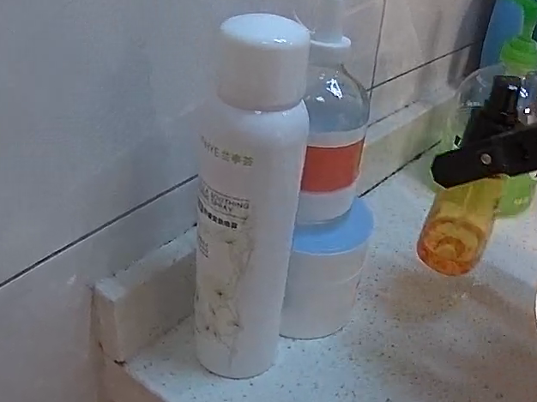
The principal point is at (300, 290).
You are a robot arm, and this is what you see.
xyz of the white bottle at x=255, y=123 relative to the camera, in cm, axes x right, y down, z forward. [-0.9, -5.7, 23.6]
